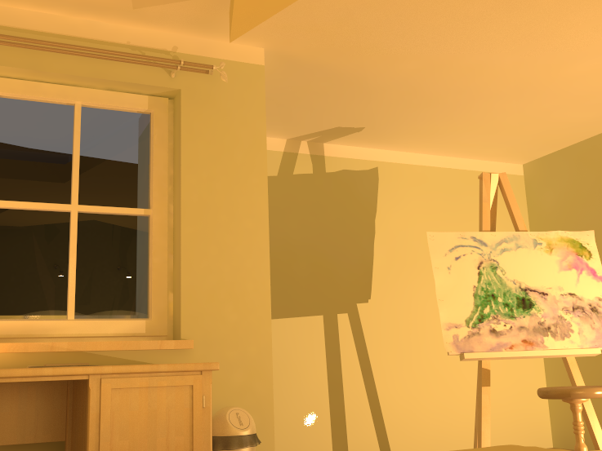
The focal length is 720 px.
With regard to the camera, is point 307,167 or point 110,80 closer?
point 110,80

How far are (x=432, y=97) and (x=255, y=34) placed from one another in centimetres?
147

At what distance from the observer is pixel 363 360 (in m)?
5.36

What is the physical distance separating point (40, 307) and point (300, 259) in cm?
230

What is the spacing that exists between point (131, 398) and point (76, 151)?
1.43m

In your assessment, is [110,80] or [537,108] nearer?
[110,80]

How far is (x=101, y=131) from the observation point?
3.62 meters

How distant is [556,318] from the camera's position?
160 inches

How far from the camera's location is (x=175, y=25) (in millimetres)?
3632

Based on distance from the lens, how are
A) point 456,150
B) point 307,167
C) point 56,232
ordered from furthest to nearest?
1. point 456,150
2. point 307,167
3. point 56,232

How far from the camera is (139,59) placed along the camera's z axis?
11.9 ft

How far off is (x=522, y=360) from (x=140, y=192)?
147 inches

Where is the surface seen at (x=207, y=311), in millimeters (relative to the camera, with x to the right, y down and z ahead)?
(-452, 416, 3500)

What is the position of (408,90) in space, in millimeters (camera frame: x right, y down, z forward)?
(682, -859, 4594)

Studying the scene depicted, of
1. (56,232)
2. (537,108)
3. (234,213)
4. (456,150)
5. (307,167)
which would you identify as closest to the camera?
(56,232)

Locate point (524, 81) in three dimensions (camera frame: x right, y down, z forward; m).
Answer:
(1.40, -0.91, 4.50)

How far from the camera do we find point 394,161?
5.83 metres

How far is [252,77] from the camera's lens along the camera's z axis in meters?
3.85

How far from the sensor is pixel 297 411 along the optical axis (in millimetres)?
5071

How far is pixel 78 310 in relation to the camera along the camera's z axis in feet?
11.2

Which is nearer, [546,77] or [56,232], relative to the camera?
[56,232]

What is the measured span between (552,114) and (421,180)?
3.93 ft

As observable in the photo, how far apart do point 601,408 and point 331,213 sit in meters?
2.52
